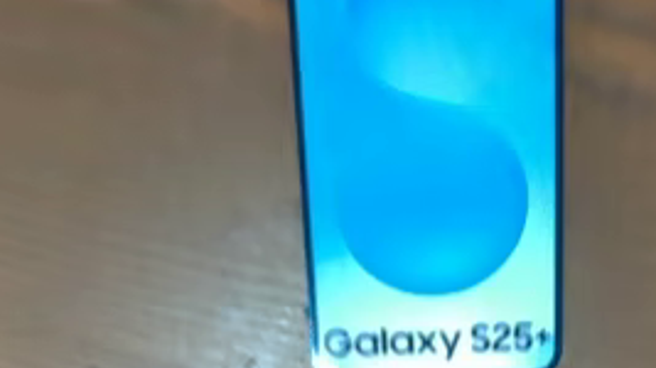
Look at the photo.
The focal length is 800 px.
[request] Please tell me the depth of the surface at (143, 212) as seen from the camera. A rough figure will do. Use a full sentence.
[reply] The camera sees the surface at (143, 212) at a depth of 248 millimeters.
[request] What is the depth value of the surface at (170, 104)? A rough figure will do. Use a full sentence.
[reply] The camera is separated from the surface at (170, 104) by 244 millimeters.
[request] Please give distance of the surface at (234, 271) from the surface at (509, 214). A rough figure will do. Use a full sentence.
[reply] The straight-line distance between the surface at (234, 271) and the surface at (509, 214) is 86 millimeters.
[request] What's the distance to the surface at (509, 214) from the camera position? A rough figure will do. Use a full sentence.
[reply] From the viewpoint of this photo, the surface at (509, 214) is 229 millimeters away.
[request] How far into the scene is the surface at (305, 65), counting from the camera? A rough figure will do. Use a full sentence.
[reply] The surface at (305, 65) sits 230 millimeters from the camera.
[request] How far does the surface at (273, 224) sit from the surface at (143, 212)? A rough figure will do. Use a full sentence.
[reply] A string stretched from the surface at (143, 212) to the surface at (273, 224) would measure 40 millimeters.
